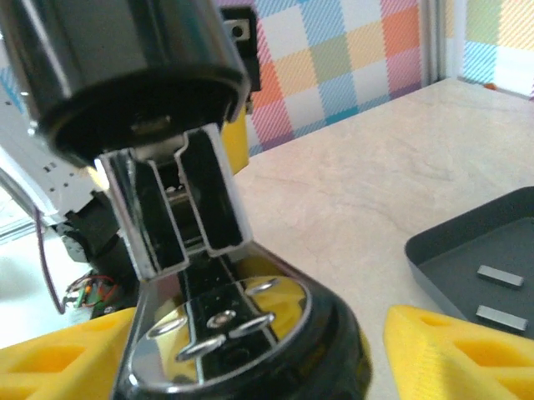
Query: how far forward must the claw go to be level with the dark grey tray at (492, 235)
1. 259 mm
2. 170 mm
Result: 1
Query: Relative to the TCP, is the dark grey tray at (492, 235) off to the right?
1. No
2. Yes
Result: 2
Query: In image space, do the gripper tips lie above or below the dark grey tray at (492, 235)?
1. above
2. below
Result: 2
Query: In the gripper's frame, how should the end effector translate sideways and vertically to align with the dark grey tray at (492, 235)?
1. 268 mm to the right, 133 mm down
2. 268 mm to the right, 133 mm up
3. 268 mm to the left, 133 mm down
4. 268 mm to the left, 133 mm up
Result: 1
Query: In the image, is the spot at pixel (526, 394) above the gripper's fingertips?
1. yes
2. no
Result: 2
